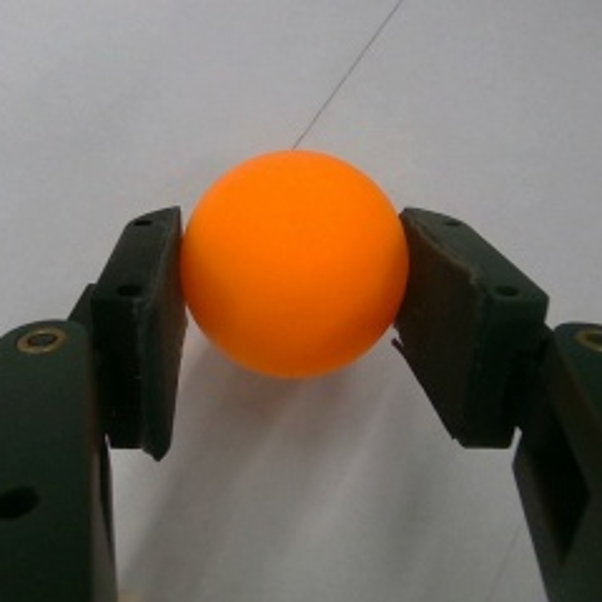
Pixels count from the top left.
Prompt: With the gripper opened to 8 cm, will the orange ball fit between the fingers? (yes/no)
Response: yes

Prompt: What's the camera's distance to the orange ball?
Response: 9.0 cm

